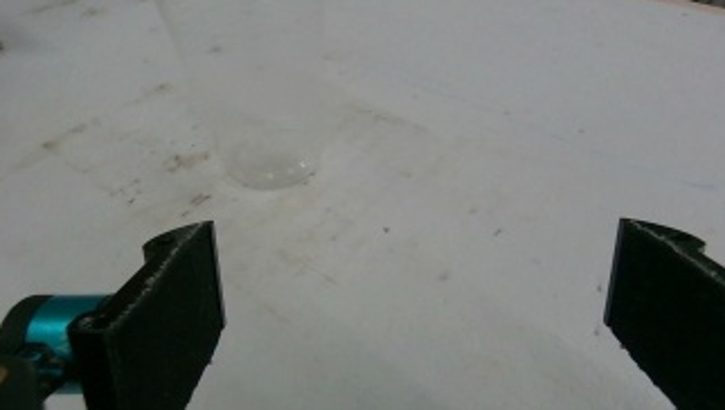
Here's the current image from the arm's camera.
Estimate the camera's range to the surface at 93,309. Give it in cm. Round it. 7 centimetres
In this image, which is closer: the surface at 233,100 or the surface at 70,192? the surface at 233,100
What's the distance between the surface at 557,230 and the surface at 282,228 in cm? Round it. 11 centimetres
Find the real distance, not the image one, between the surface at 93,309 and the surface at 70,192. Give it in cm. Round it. 18 centimetres
